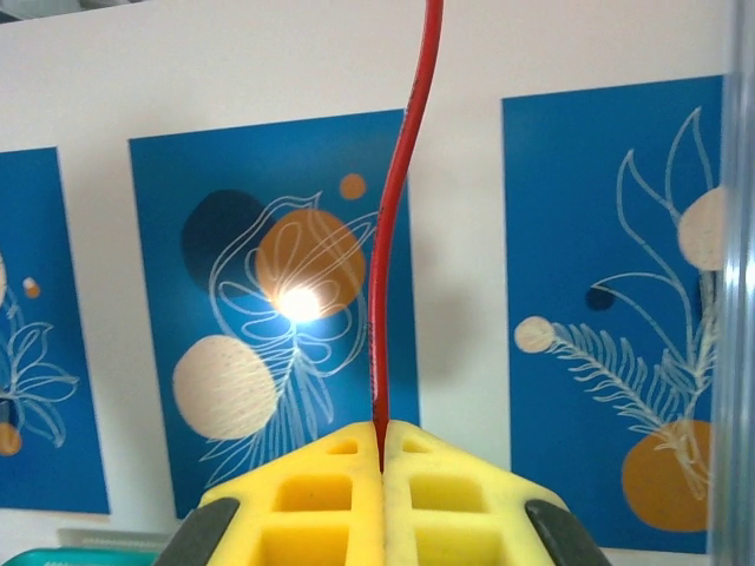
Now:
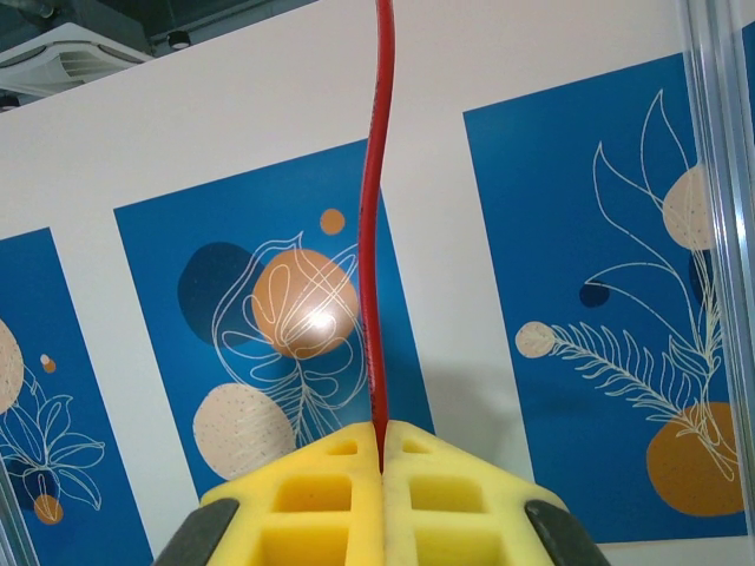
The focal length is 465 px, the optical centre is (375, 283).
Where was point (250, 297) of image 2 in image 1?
[255, 251]
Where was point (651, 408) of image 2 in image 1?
[635, 418]
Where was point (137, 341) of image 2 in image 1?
[130, 278]
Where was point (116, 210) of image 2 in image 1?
[131, 141]
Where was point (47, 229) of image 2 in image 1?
[54, 149]
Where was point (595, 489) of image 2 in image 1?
[568, 491]
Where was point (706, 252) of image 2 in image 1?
[713, 273]
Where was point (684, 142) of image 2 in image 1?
[712, 162]
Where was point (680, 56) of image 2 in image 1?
[720, 78]
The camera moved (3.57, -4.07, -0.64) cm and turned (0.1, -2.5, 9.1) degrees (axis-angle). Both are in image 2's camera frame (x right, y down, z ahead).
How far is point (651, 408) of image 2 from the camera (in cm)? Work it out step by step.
Match in image 1: (635, 418)
Lens distortion: small
Without the rotation = (635, 418) rotated by (-0.1, 2.5, -9.1) degrees = (681, 377)
Disparity in y = 377 - 408 = -31 px
Pixels from centre = 377 - 283 = 94 px
Depth = (focal length × move down - pixels from centre × move ahead) / disparity = (465 × (-4.07) - 94 × (-0.64)) / (-31) = (-1892.55 - (-60.16)) / (-31) = -1832.39 / (-31) = 59.1 cm
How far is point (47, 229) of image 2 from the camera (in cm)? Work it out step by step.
Match in image 1: (54, 149)
Lens distortion: small
Without the rotation = (54, 149) rotated by (-0.1, 2.5, -9.1) degrees = (67, 203)
Disparity in y = 203 - 229 = -26 px
Pixels from centre = 203 - 283 = -80 px
Depth = (focal length × move down - pixels from centre × move ahead) / disparity = (465 × (-4.07) - (-80) × (-0.64)) / (-26) = (-1892.55 - 51.2) / (-26) = -1943.75 / (-26) = 74.8 cm
